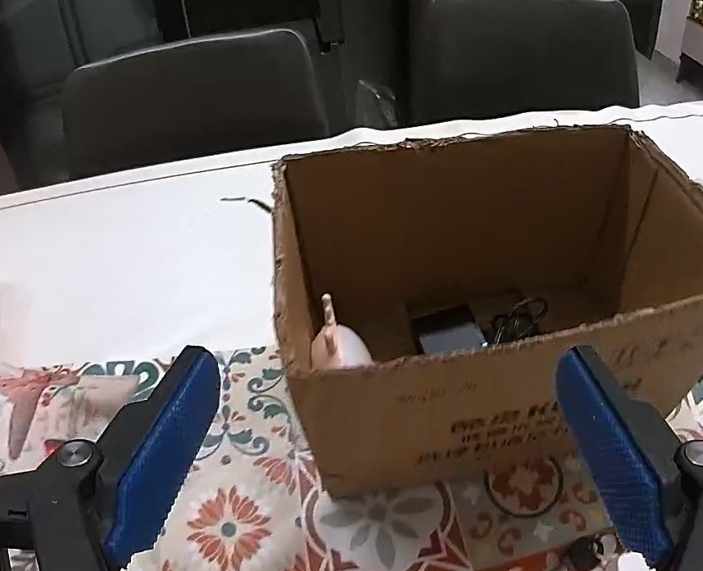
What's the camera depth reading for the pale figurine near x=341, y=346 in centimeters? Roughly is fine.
27 centimeters

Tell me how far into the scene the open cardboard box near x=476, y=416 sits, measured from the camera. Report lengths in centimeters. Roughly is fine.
22 centimeters

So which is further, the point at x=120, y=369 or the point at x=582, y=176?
The point at x=120, y=369

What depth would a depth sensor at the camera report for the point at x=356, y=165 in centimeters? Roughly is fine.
28 centimeters

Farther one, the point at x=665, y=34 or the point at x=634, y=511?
The point at x=665, y=34

